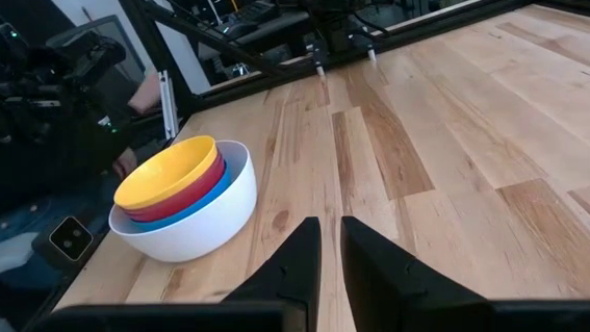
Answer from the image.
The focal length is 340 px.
**Question:** How far from the camera would you say the point at (x=372, y=254) is?
**Answer:** 7.6 centimetres

**Question:** From the camera, how far is the blue bowl at (x=212, y=192)?
**Answer:** 33.7 centimetres

**Question:** how far apart the blue bowl at (x=212, y=192) and the point at (x=172, y=282)
**Answer:** 9.4 centimetres

**Question:** State how much farther from the camera the point at (x=347, y=83) is than the point at (x=460, y=220).
**Answer:** 33.6 centimetres

**Question:** Check whether the distance from the camera to the point at (x=172, y=282) exceeds 10 centimetres. Reply YES or NO.
**Answer:** YES

